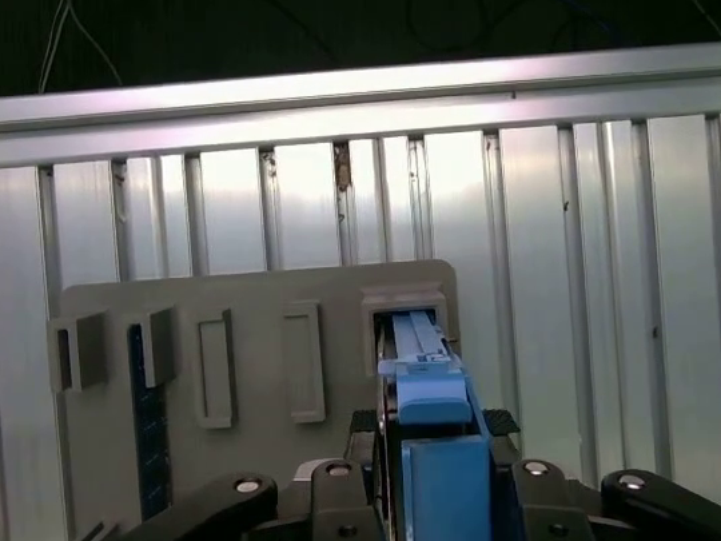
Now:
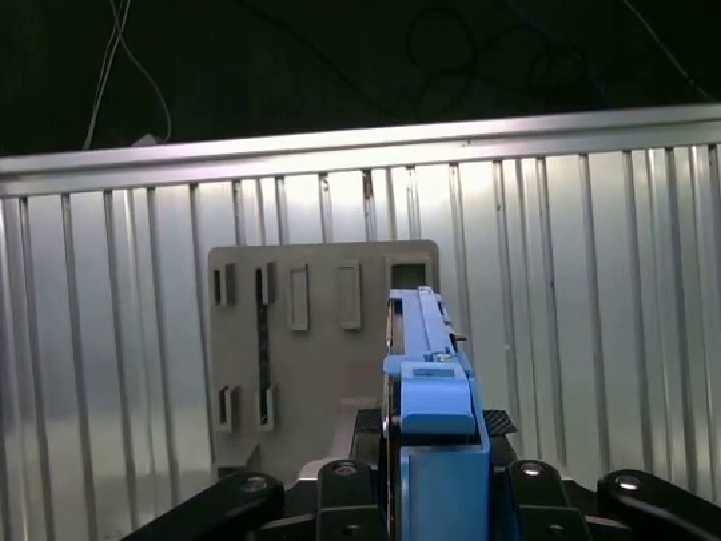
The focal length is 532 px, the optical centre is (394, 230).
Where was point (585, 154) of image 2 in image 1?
[715, 115]
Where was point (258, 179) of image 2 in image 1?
[156, 158]
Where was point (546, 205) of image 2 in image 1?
[649, 200]
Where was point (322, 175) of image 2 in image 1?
[265, 150]
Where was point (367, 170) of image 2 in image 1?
[343, 141]
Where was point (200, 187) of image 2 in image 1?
[57, 172]
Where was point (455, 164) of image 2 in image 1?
[494, 132]
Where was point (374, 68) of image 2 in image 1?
[368, 43]
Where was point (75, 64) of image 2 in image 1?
[15, 39]
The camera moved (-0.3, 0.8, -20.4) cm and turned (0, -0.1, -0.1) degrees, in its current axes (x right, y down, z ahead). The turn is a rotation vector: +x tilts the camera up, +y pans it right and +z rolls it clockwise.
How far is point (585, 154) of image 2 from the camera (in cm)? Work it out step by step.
In image 1: (715, 115)
Lens distortion: small
Without the rotation = (715, 115) rotated by (0, 0.1, 0.1) degrees = (716, 115)
Shift in x = 716 − 585 = 131 px
Pixels from centre = 716 − 394 = 322 px
Depth = (focal length × move right − pixels from centre × move ahead) / shift = (532 × (-0.3) − 322 × (-20.4)) / 131 = (-159.6 − (-6568.8)) / 131 = 6409.2 / 131 = 48.9 cm
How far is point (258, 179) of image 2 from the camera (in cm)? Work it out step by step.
In image 1: (156, 158)
Lens distortion: small
Without the rotation = (156, 158) rotated by (0, 0.1, 0.1) degrees = (157, 158)
Shift in x = 157 − 258 = -101 px
Pixels from centre = 157 − 394 = -237 px
Depth = (focal length × move right − pixels from centre × move ahead) / shift = (532 × (-0.3) − (-237) × (-20.4)) / (-101) = (-159.6 − 4834.8) / (-101) = -4994.4 / (-101) = 49.4 cm
